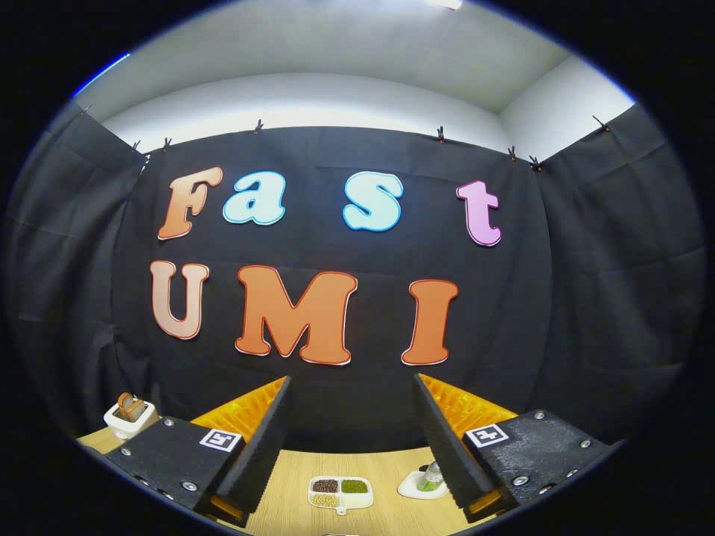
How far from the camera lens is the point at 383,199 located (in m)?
0.729

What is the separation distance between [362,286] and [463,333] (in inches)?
13.99

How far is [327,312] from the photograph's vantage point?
67.3cm

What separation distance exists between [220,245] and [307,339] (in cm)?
43.8

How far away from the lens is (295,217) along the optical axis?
713mm

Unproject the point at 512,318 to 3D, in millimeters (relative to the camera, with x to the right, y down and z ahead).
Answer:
(523, 187, 685)

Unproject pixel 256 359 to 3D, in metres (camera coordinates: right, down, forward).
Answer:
(-0.307, 0.318, 0.648)

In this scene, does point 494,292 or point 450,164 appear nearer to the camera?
point 494,292

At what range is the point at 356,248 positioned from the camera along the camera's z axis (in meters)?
0.703

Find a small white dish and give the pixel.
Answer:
(418, 487)

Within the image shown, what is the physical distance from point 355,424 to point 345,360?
0.269 meters

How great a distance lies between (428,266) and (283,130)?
781mm

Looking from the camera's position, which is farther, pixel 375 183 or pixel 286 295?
pixel 375 183

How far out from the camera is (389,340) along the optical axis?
66.9cm

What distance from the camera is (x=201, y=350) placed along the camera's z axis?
2.122 feet

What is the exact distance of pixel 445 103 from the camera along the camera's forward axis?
1.044 metres

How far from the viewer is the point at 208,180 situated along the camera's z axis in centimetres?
72.8
